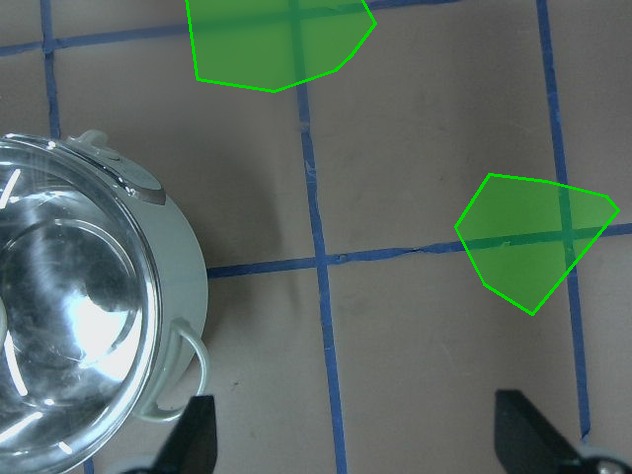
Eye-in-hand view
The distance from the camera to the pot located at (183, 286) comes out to 349 millimetres.
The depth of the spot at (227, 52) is 436 millimetres.
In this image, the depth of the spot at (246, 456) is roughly 436 millimetres.
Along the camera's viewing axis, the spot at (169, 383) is 351 millimetres out.
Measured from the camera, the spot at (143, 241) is 309 millimetres away.
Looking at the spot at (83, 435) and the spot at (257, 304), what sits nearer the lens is the spot at (83, 435).
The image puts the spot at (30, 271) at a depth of 391 millimetres.
